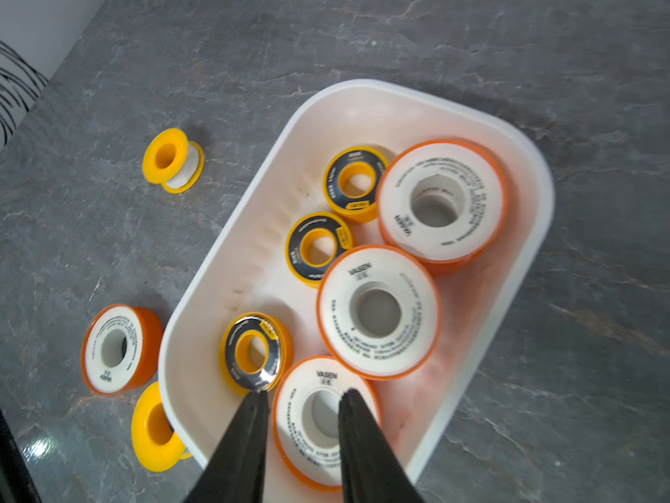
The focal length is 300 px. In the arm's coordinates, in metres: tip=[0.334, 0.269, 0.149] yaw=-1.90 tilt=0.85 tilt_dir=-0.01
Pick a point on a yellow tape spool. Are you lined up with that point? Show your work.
Yellow tape spool: pixel (248, 375)
Spot straight below the gripper: (353, 377)
Error right in the image ≈ -0.082 m
Error up in the image ≈ -0.004 m
Image right, in the arm's axes = (cos(yaw), sin(yaw)) = (cos(-1.90), sin(-1.90)) = (-0.323, -0.946)
Image up, in the arm's axes = (-sin(yaw), cos(yaw)) = (0.946, -0.323)
Move = error right × image right + error up × image up = -0.082 × (-0.323, -0.946) + (-0.004) × (0.946, -0.323) = (0.023, 0.079) m
New position = tip + move = (0.334, 0.269) + (0.023, 0.079) = (0.357, 0.348) m
Length of the move = √(0.023² + 0.079²) = 0.082 m
Lined up (within 0.02 m)? 0.082 ≥ 0.02, so no
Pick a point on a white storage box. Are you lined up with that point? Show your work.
White storage box: pixel (360, 113)
Spot straight below the gripper: (353, 377)
Error right in the image ≈ 0.014 m
Error up in the image ≈ 0.164 m
Image right, in the arm's axes = (cos(yaw), sin(yaw)) = (cos(-1.90), sin(-1.90)) = (-0.323, -0.946)
Image up, in the arm's axes = (-sin(yaw), cos(yaw)) = (0.946, -0.323)
Move = error right × image right + error up × image up = 0.014 × (-0.323, -0.946) + 0.164 × (0.946, -0.323) = (0.151, -0.066) m
New position = tip + move = (0.334, 0.269) + (0.151, -0.066) = (0.485, 0.203) m
Length of the move = √(0.151² + (-0.066)²) = 0.165 m
Lined up (within 0.02 m)? 0.165 ≥ 0.02, so no
